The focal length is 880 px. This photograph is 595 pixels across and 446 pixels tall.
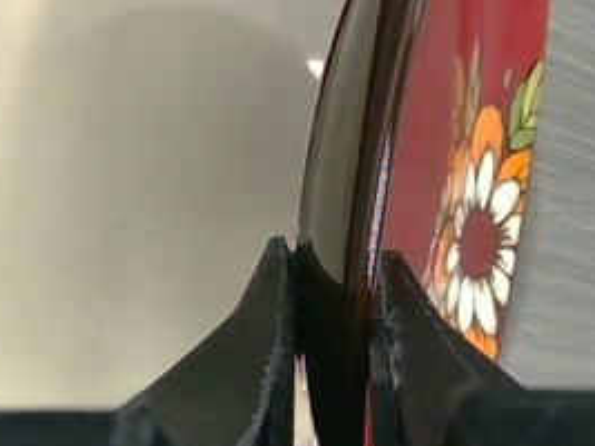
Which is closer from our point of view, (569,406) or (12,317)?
(569,406)

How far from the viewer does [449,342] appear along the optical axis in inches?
4.03

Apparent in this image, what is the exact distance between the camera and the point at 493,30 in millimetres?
196

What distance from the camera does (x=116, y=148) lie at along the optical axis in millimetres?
250

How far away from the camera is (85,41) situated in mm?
243

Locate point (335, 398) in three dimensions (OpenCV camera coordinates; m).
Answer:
(0.005, 0.023, 0.116)

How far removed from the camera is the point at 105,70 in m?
0.248

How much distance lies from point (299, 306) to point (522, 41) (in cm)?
11.4

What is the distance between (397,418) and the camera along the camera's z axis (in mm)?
82

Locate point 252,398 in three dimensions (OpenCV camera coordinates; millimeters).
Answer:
(-4, 17, 88)

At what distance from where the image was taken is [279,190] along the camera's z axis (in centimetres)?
27.5

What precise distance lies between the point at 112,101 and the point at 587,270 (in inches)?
7.89

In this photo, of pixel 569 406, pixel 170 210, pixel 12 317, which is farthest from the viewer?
pixel 170 210

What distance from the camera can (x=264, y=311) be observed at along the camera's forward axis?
0.377 feet

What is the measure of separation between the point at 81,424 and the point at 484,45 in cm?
17.2

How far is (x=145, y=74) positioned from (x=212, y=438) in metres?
0.191

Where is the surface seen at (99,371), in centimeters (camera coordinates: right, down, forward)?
(-5.4, 4.0, 24.8)

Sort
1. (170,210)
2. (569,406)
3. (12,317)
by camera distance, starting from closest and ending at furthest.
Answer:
1. (569,406)
2. (12,317)
3. (170,210)

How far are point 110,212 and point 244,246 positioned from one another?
0.139ft

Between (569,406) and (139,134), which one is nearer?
(569,406)

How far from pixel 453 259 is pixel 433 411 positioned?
137 millimetres

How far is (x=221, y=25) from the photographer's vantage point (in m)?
0.259
